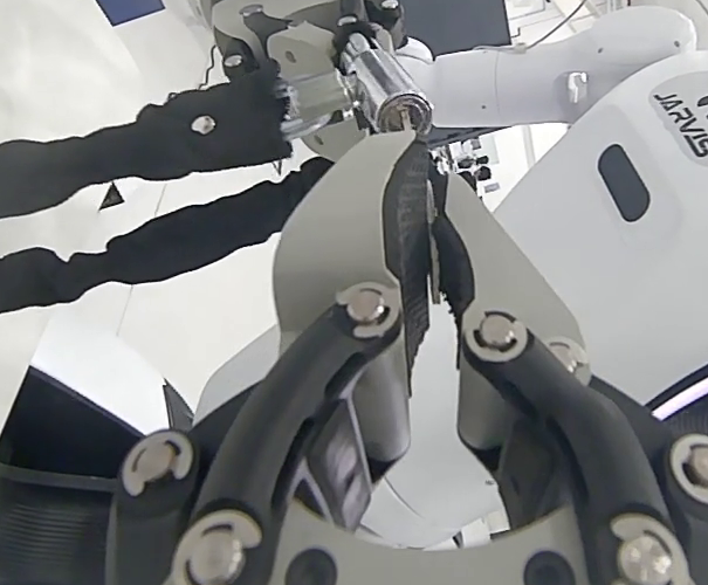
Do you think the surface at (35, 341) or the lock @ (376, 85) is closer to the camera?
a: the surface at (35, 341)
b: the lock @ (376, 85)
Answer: b
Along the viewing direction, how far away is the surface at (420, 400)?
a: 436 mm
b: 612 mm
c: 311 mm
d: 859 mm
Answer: a
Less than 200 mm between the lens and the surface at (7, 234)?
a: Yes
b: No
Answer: b
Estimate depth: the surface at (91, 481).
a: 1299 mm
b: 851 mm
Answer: b
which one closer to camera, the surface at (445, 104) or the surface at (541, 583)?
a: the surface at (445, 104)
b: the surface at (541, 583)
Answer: b
